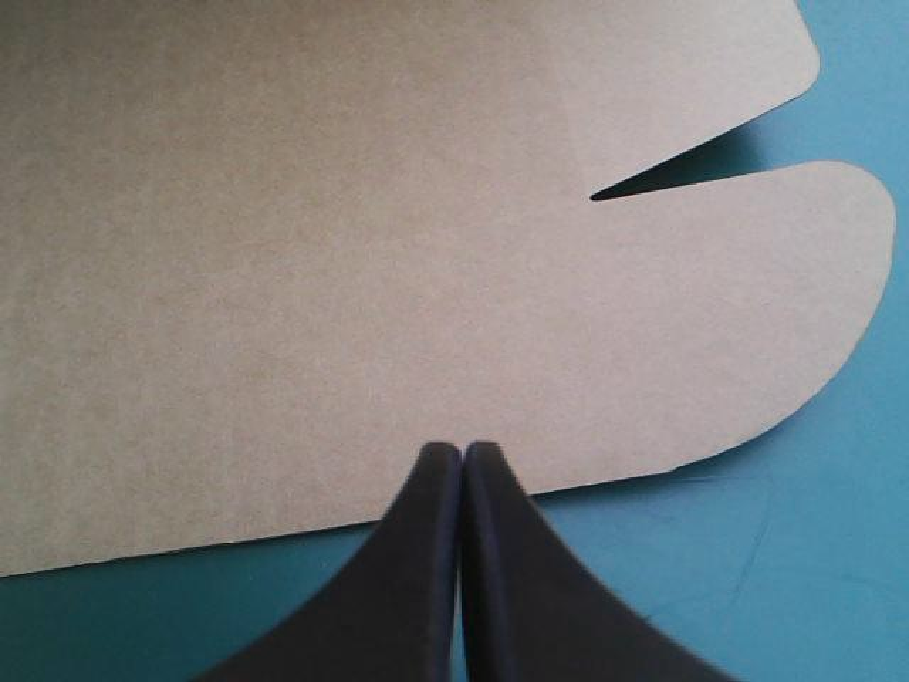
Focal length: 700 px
| the flat box at column 357, row 242 left-right relation to gripper | left |
| forward distance from the jaw tips along the gripper's pointing direction to the flat box at column 357, row 242 (millimeters) | 168 |
